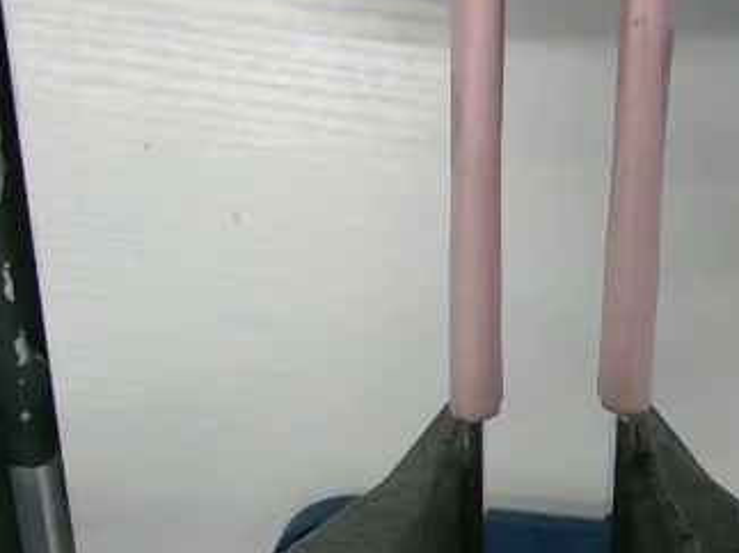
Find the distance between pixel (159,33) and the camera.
24.2 centimeters

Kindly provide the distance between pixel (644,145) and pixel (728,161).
13.1 centimeters

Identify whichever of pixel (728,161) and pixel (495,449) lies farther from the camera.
Pixel (495,449)

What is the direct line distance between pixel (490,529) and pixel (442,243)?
8.4 centimeters

